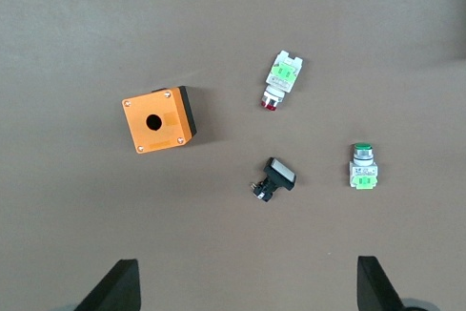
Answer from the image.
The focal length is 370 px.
The orange box near (160,116) sits 19 inches from the camera.
The span of the orange box near (160,116) from edge to edge is 3 inches.
